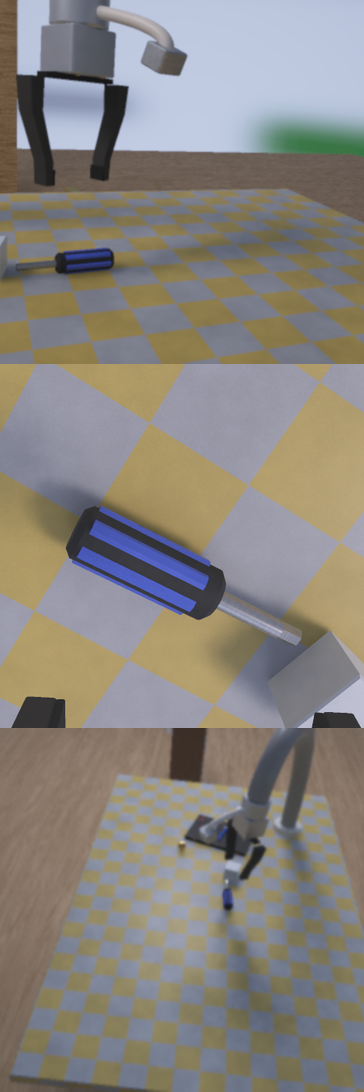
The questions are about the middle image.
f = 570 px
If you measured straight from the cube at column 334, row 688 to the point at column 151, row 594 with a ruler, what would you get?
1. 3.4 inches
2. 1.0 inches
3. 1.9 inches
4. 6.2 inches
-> 1.
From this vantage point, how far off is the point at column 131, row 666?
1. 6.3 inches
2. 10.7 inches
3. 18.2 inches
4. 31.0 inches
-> 2.
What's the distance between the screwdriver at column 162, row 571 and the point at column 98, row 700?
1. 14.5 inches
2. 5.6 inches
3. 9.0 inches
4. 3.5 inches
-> 4.
